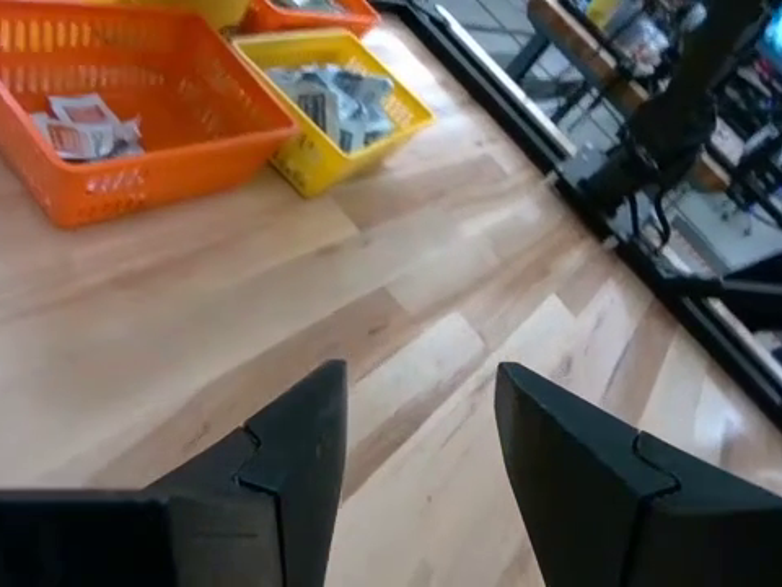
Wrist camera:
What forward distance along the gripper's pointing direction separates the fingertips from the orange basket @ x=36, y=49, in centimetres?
That'd be 21.2 centimetres.
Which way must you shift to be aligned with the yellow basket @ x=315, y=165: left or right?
left
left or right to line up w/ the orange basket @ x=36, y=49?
It's left for the orange basket @ x=36, y=49.
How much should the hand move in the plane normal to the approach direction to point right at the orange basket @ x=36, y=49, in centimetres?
Move the gripper 19.1 centimetres left and 8.5 centimetres up.
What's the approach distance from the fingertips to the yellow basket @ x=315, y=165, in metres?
0.269 metres or so.
